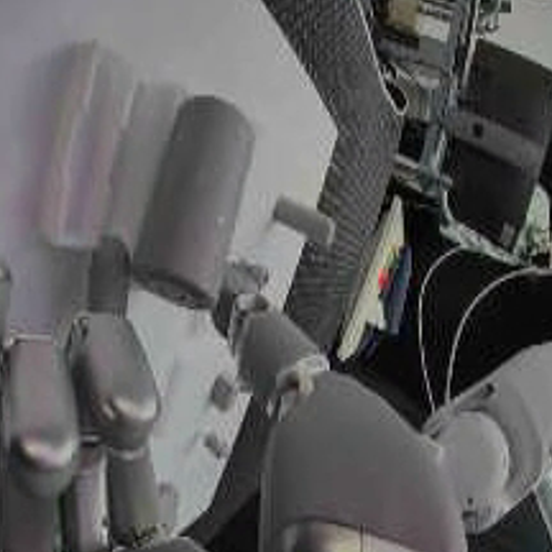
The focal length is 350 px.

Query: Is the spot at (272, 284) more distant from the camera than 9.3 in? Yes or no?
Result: Yes
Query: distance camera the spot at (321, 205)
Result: I'd estimate 14.7 in.
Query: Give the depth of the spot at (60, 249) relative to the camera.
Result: Roughly 4.5 in from the viewpoint.
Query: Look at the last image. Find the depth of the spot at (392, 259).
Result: 58.3 in or so.
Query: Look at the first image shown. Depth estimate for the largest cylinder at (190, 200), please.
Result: That's 4.8 in.
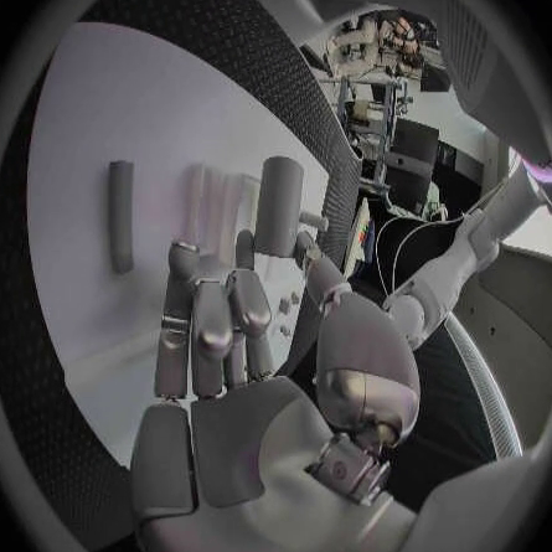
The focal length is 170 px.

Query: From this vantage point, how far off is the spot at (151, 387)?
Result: I'd estimate 4.9 in.
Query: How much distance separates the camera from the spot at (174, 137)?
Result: Its depth is about 3.5 in.
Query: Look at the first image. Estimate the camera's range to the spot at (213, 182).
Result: Its depth is about 4.9 in.
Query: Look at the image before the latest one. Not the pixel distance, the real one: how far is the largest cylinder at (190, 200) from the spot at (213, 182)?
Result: roughly 0.4 in
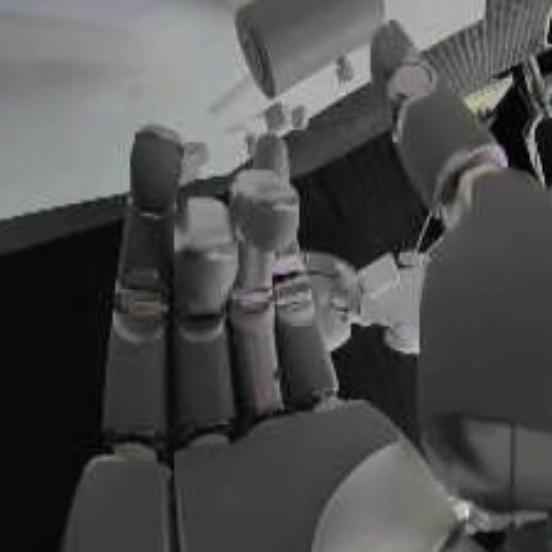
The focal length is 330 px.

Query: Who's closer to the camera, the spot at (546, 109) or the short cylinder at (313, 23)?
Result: The short cylinder at (313, 23) is the nearer one.
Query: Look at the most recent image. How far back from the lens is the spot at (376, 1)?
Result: About 4.5 in from the camera.
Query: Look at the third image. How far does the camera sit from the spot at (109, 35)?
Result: Approximately 5.3 in.
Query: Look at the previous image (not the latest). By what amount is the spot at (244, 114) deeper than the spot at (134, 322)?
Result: Roughly 1.0 in farther from the camera.
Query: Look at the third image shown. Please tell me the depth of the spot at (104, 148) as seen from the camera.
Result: Somewhere near 9.6 in.
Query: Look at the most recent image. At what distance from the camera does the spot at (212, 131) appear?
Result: The camera is 12.1 in from the spot at (212, 131).
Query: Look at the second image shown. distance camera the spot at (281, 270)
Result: Its depth is about 10.3 in.
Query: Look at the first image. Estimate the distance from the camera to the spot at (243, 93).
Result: About 7.5 in from the camera.
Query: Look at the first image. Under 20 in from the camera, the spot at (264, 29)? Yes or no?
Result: Yes
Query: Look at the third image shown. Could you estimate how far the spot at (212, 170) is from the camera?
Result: I'd say 17.0 in.
